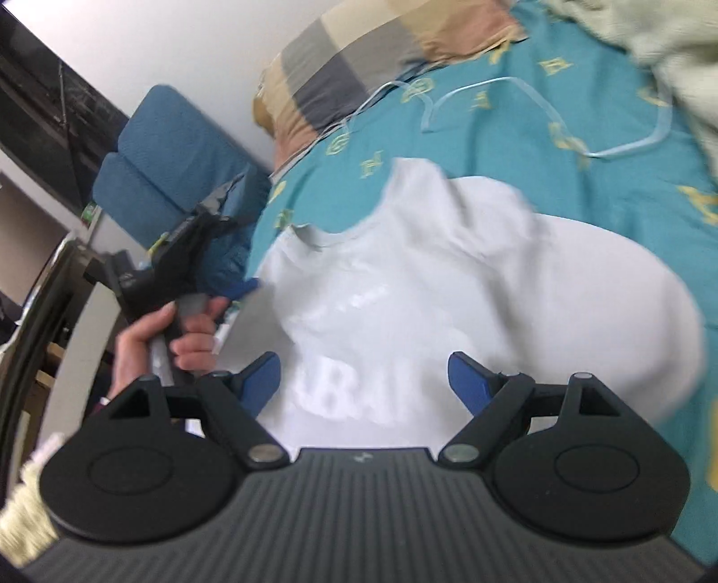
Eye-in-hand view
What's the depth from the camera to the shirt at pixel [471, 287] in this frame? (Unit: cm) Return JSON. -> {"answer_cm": 23.6}
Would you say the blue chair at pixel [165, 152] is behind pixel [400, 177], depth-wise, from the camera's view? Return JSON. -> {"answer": true}
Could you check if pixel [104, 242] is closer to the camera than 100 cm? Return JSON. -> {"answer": false}
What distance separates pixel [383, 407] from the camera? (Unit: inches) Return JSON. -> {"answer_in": 9.4}
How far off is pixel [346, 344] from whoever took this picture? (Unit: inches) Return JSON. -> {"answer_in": 12.2}
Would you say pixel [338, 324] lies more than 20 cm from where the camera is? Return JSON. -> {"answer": true}
